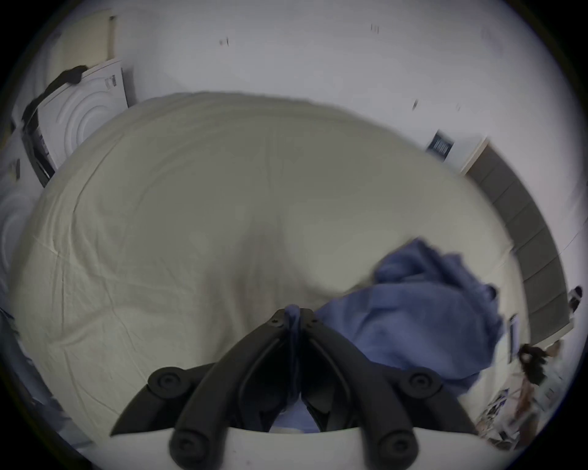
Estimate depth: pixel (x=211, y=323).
about 14.5 centimeters
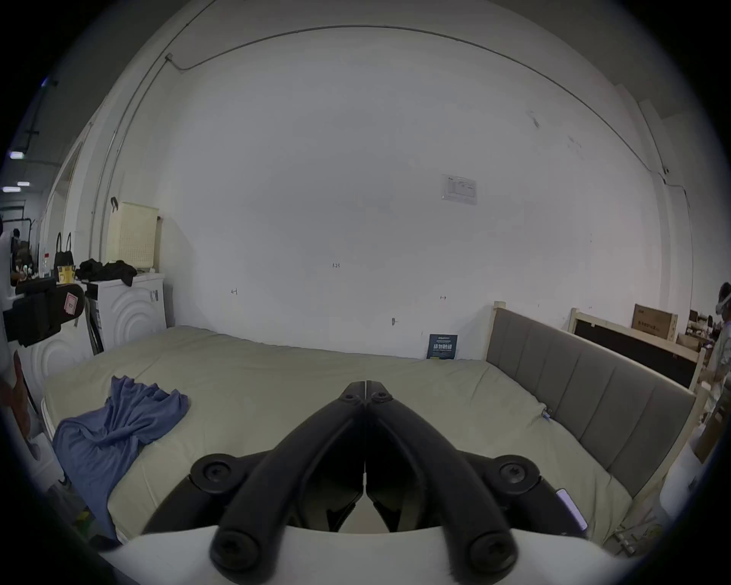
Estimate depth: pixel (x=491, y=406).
about 62.9 centimeters
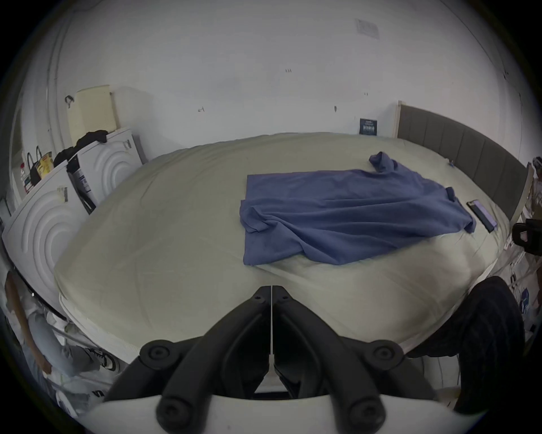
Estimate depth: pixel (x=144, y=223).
about 34.6 centimeters
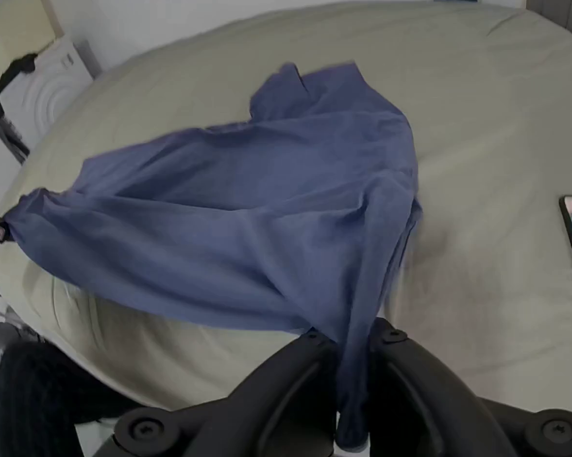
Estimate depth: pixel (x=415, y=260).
about 22.3 centimeters
